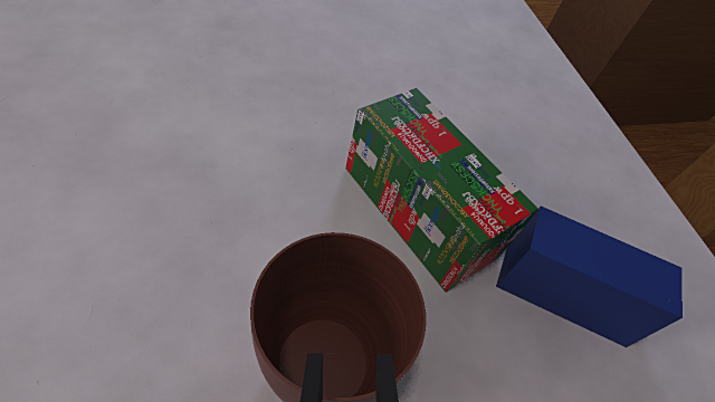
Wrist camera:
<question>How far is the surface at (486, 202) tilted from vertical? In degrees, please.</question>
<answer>~90 degrees</answer>
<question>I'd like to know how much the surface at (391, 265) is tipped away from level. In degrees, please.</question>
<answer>~89 degrees</answer>
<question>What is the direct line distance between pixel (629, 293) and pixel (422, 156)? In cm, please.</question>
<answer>~17 centimetres</answer>
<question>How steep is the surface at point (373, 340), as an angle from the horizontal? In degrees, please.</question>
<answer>~72 degrees</answer>
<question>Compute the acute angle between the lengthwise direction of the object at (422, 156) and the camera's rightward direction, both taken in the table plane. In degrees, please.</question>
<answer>~55 degrees</answer>
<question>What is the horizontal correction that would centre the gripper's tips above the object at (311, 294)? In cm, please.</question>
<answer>~5 centimetres</answer>
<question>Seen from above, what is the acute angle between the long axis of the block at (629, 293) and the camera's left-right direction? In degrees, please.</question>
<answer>~24 degrees</answer>
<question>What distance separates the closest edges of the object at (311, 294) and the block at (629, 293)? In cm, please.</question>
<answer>~11 centimetres</answer>
